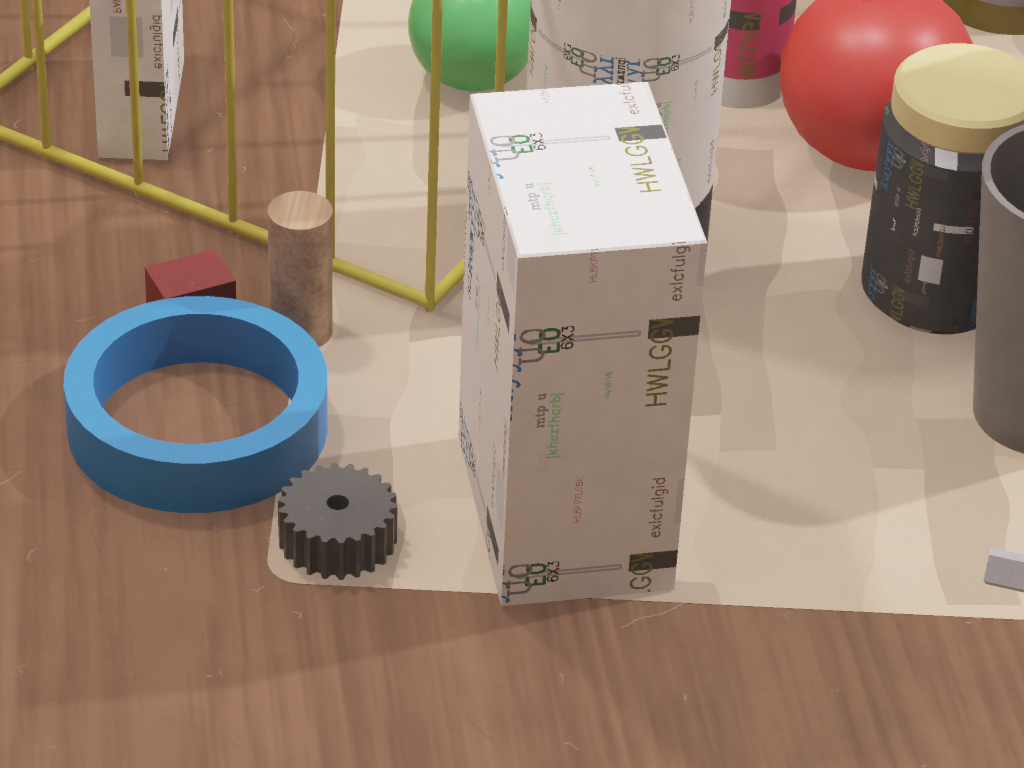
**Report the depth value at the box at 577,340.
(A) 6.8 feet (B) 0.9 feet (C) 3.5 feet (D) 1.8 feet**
(C) 3.5 feet

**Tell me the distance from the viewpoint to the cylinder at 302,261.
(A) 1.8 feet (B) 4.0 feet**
(B) 4.0 feet

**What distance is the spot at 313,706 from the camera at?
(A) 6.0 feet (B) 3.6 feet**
(B) 3.6 feet

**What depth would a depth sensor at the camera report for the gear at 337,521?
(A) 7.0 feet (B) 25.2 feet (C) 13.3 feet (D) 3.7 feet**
(D) 3.7 feet

